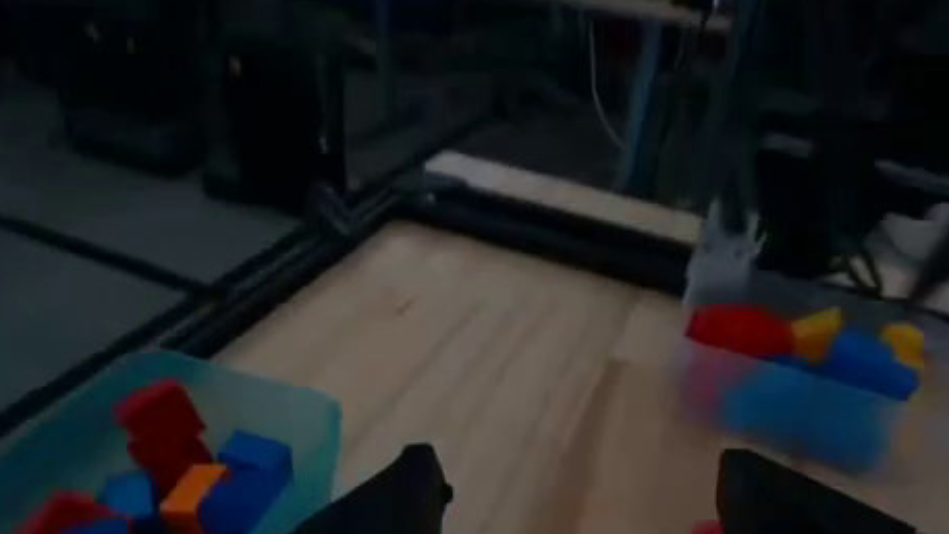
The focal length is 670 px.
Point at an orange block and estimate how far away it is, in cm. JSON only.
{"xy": [204, 474], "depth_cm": 33.1}
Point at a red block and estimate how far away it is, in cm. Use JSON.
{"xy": [71, 510], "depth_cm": 28.4}
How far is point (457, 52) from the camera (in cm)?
397.4
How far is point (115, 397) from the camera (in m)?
0.341
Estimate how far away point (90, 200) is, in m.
2.361
